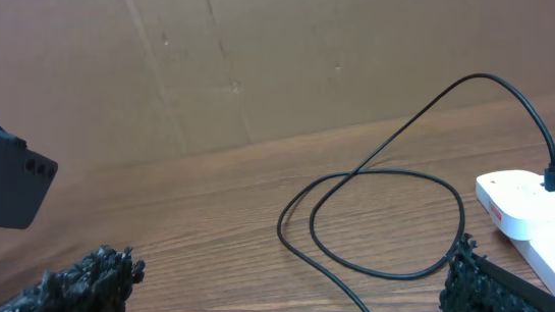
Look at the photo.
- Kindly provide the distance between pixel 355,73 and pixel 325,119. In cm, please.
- Approximately 10.2cm.
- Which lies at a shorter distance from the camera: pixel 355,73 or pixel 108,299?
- Pixel 108,299.
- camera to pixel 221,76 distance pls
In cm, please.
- Approximately 61.3cm.
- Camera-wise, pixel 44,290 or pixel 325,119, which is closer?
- Pixel 44,290.
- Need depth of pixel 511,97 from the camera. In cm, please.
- Approximately 55.8cm.
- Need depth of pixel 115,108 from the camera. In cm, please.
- Approximately 66.9cm.
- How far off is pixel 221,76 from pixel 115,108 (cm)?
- Approximately 23.3cm.
